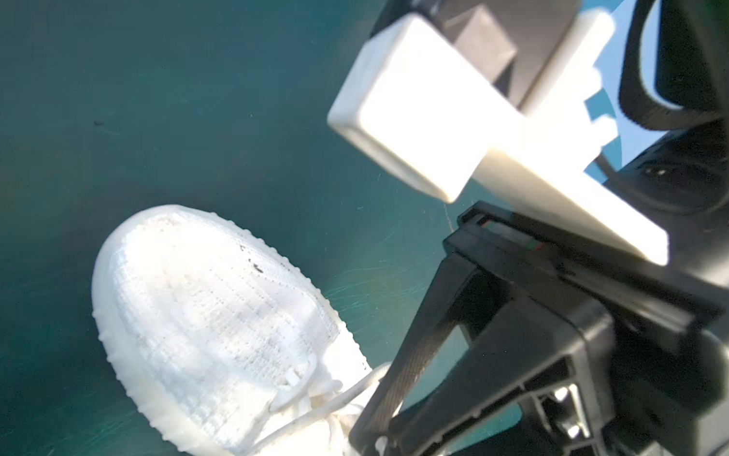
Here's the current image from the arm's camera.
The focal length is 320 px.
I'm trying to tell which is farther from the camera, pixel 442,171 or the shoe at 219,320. Looks like the shoe at 219,320.
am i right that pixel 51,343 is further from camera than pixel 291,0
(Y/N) N
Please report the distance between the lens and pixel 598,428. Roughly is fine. Looks like 3 in.
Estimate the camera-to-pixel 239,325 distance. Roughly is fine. 6 in from the camera.
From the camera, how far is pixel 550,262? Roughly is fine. That's 4 in.
